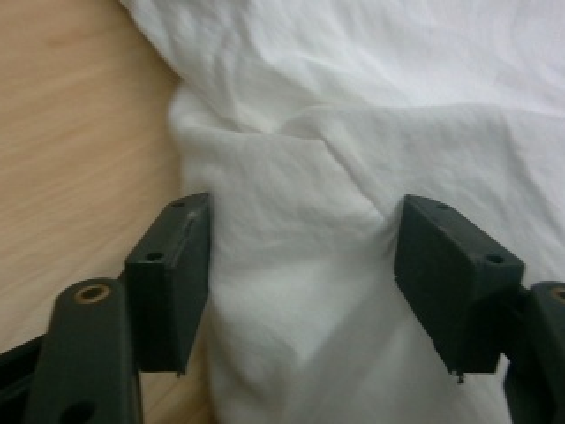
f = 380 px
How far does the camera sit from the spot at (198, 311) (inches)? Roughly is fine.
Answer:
4 in.
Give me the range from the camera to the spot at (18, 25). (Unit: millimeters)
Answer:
162 mm.
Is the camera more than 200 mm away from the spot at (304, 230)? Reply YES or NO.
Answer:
NO.
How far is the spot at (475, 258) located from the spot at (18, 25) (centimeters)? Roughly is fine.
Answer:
20 cm.
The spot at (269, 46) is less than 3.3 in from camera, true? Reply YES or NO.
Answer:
NO.
